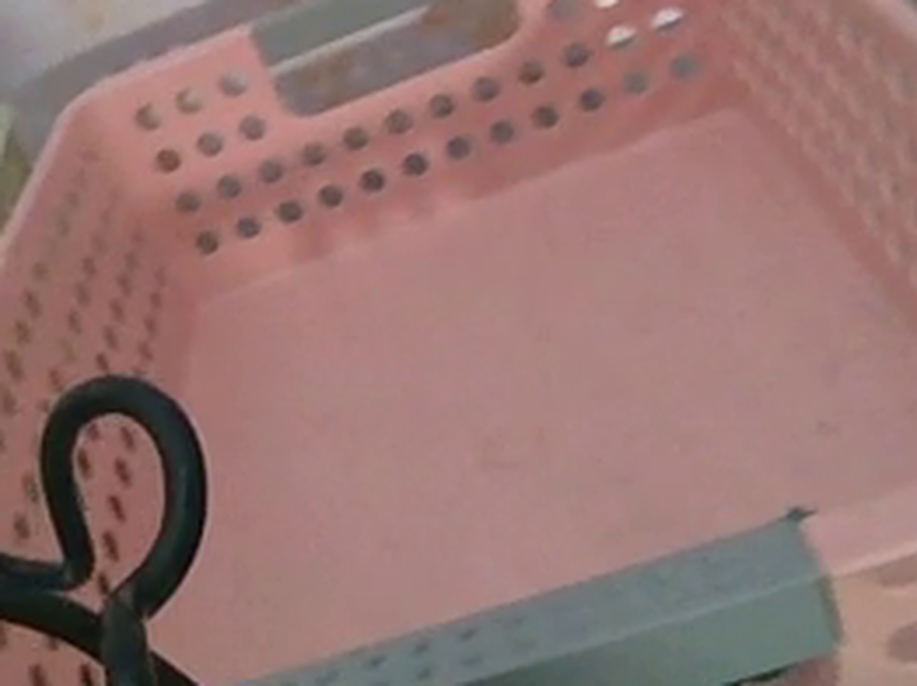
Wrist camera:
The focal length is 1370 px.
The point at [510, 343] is 0 mm above the work surface.
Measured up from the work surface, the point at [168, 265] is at 21 mm.
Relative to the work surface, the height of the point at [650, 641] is 81 mm.
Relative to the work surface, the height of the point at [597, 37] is 42 mm.
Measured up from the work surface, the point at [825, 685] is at 53 mm.
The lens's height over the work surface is 205 mm.
